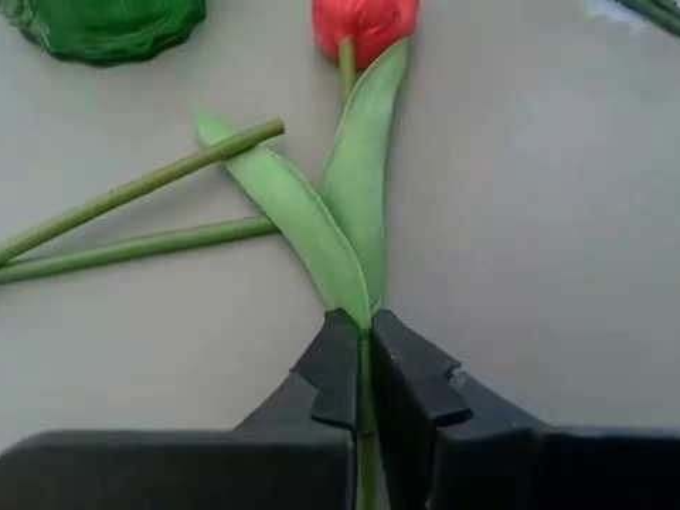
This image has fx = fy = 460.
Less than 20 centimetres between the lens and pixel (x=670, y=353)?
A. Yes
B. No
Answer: A
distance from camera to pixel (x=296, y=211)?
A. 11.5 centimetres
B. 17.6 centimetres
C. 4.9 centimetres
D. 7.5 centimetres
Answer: A
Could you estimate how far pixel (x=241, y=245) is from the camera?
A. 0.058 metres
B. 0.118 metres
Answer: B
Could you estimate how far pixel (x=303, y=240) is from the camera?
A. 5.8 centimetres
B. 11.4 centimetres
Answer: B
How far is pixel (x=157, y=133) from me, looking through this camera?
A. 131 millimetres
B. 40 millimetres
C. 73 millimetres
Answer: A
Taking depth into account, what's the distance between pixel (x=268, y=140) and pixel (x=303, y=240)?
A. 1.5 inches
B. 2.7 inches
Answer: A
